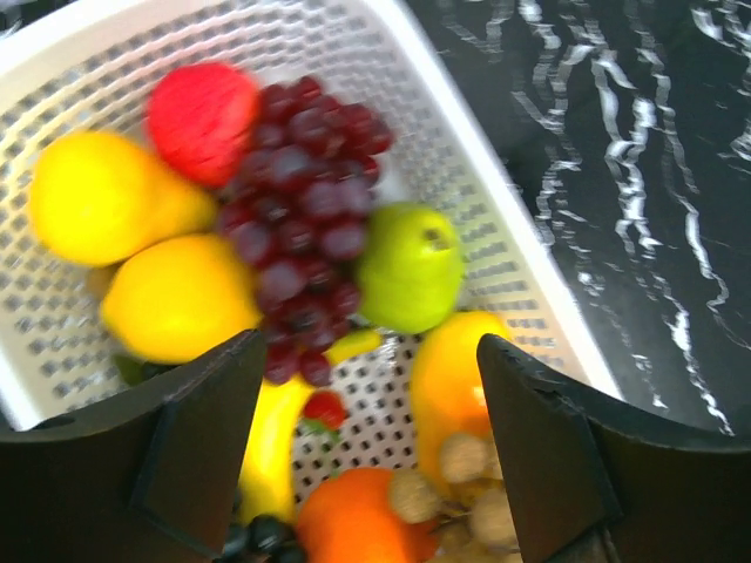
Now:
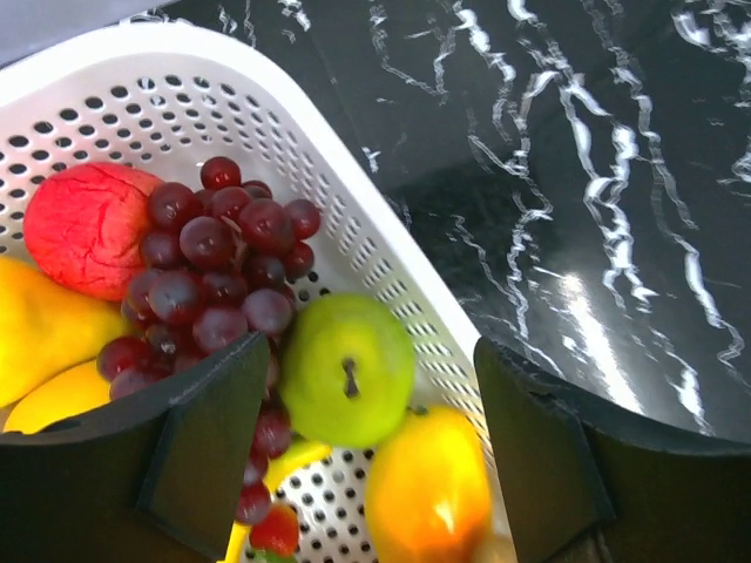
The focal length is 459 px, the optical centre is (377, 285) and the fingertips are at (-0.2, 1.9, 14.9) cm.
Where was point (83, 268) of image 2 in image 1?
[198, 147]
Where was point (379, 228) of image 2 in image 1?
[459, 138]
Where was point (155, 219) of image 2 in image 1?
[264, 112]
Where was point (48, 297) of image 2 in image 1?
[159, 174]
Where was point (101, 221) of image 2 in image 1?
[218, 108]
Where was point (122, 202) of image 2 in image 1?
[237, 95]
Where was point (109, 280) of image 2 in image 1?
[219, 161]
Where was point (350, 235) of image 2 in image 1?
[422, 151]
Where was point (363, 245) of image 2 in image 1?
[431, 158]
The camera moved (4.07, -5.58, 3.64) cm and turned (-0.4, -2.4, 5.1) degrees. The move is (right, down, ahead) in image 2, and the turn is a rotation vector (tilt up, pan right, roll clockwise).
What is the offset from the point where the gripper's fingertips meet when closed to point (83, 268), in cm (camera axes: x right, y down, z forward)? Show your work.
Match in image 1: (198, 147)
Lens distortion: small
With the camera's turn undone = (198, 147) rotated by (0.4, 2.4, -5.1) degrees = (208, 161)
Disparity in x = 208 - 83 = 125 px
Pixels from centre = 208 - 377 = -169 px
Depth = (focal length × move right - pixels from centre × move ahead) / disparity = (459 × 4.07 - (-169) × 3.64) / 125 = (1868.13 - (-615.16)) / 125 = 2483.29 / 125 = 19.9 cm
Right of the camera = (x - centre x) × depth / focal length = (83 - 377) × 19.9 / 459 = -12.7 cm
Down from the camera = (y - centre y) × depth / focal length = (268 - 285) × 19.9 / 459 = -0.7 cm
Offset = (right, down, depth) - fingertips = (-12.7, -0.7, 19.9) - (-0.2, 1.9, 14.9) = (-12.5, -2.6, 5.0) cm
Between the fingers? no
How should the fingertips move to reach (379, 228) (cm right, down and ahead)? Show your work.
Match in image 1: (459, 138)
Lens distortion: small
With the camera's turn undone = (459, 138) rotated by (0.4, 2.4, -5.1) degrees = (465, 126)
Disparity in y = 126 - 228 = -102 px
Pixels from centre = 126 - 285 = -159 px
Depth = (focal length × move down - pixels from centre × move ahead) / disparity = (459 × (-5.58) - (-159) × 3.64) / (-102) = (-2561.22 - (-578.76)) / (-102) = -1982.46 / (-102) = 19.4 cm
Right of the camera = (x - centre x) × depth / focal length = (379 - 377) × 19.4 / 459 = 0.1 cm
Down from the camera = (y - centre y) × depth / focal length = (228 - 285) × 19.4 / 459 = -2.4 cm
Offset = (right, down, depth) - fingertips = (0.1, -2.4, 19.4) - (-0.2, 1.9, 14.9) = (0.3, -4.3, 4.5) cm
Between the fingers? no
